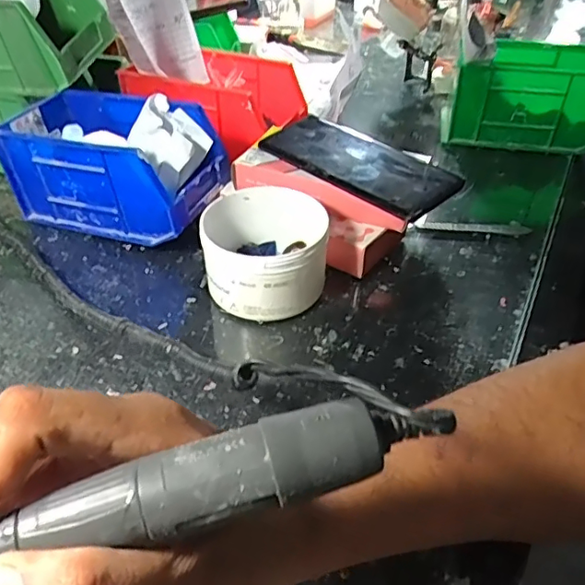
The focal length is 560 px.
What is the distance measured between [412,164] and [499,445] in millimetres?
260

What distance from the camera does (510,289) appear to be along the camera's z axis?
436 millimetres

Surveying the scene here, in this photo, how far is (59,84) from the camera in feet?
1.71

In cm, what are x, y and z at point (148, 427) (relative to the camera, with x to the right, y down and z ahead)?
(-4.7, 4.4, 18.1)

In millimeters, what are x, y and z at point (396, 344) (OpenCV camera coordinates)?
(73, 36, 393)

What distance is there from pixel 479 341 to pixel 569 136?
0.31 m

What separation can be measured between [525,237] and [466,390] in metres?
0.25

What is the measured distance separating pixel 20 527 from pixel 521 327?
13.55 inches

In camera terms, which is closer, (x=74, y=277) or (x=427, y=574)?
(x=427, y=574)

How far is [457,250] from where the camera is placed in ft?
1.56

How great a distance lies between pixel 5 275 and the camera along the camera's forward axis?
1.482 feet

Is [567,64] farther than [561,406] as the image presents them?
Yes

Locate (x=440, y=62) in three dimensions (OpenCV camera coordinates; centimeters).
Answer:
(19.4, -30.1, 73.7)

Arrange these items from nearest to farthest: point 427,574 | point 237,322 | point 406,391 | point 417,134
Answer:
1. point 427,574
2. point 406,391
3. point 237,322
4. point 417,134

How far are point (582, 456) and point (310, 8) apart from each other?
101.8cm

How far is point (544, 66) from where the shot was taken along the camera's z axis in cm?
55.9

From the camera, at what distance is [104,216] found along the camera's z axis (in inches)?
18.53

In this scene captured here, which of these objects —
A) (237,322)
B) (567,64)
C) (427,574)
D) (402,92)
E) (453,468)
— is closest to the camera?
(453,468)

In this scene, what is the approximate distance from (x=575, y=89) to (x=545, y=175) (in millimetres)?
97

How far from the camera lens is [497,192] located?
0.62 m

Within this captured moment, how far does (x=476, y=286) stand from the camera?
440 millimetres

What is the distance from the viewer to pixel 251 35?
0.84 meters

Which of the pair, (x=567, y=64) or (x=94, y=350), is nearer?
(x=94, y=350)
